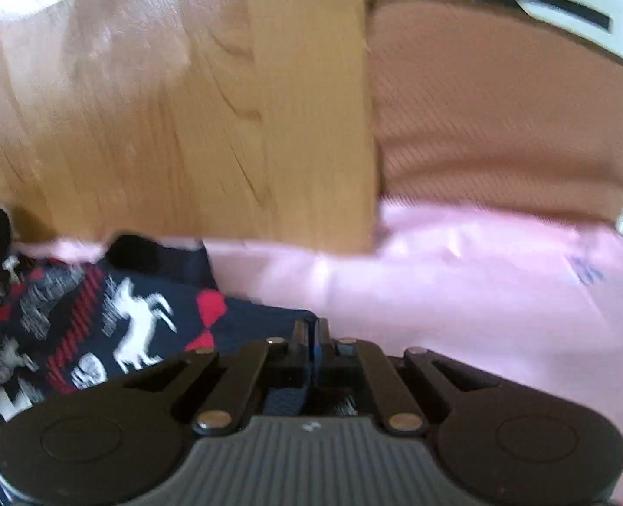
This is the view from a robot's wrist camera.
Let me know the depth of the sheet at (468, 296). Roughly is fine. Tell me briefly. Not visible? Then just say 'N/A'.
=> About 9 in.
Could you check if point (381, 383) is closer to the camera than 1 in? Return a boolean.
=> False
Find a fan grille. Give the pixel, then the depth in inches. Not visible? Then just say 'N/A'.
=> N/A
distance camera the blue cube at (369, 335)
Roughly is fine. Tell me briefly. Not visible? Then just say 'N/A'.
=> N/A
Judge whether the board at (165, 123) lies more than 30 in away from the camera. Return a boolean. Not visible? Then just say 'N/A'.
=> False
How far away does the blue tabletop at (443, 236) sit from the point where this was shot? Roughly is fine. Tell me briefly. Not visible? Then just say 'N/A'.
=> N/A
